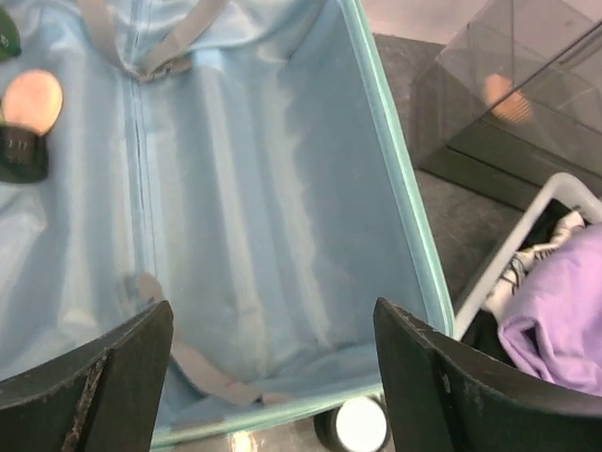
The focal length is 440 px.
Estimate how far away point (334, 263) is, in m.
0.43
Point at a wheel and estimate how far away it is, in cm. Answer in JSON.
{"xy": [359, 426], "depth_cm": 36.3}
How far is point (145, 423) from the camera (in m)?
0.12
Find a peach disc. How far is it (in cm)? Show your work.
Location: (32, 100)
Endpoints: (6, 90), (60, 108)
Apparent size = sqrt((60 - 6)**2 + (108 - 90)**2) = 57 px
Real size ~ 4.7 cm
Distance = focal length * real size / apparent size = 440 * 4.7 / 57 = 36.3 cm
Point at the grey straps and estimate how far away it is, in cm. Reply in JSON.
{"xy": [175, 42], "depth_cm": 43.4}
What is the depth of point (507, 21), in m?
0.47
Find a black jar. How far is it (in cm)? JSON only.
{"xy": [13, 155], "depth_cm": 33.2}
